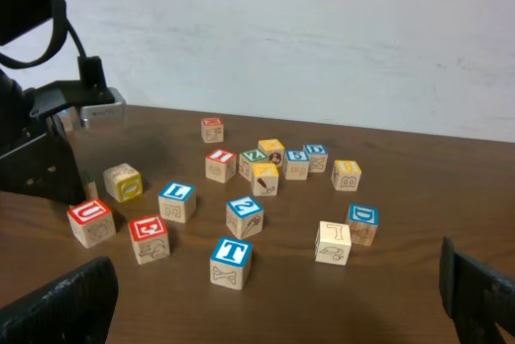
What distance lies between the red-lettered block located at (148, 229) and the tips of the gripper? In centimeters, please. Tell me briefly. 23.4cm, roughly.
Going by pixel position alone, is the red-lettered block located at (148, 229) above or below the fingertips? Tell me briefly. In the camera image, the red-lettered block located at (148, 229) is above the fingertips.
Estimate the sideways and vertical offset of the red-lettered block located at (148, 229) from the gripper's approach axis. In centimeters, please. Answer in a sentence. Go 11.9cm left and 10.3cm down.
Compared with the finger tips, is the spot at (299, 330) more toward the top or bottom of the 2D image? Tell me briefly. The spot at (299, 330) is closer to the bottom edge than the finger tips.
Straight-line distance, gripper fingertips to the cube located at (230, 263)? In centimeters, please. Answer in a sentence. The cube located at (230, 263) is 18.7cm away.
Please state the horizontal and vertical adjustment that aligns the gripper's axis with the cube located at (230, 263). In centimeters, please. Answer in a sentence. Move 4.0cm left and 11.4cm down.
